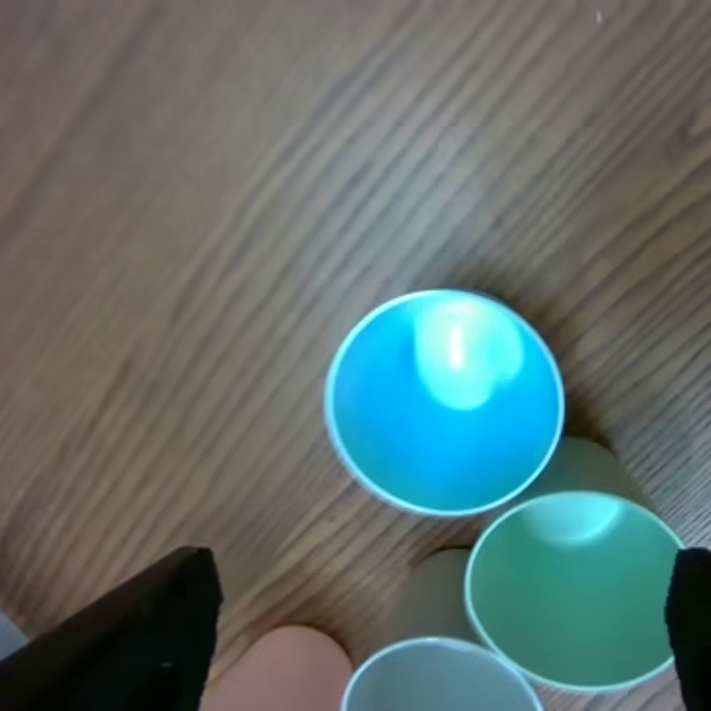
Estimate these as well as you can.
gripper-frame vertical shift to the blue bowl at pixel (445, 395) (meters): 0.07 down
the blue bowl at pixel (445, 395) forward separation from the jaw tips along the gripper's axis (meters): 0.19
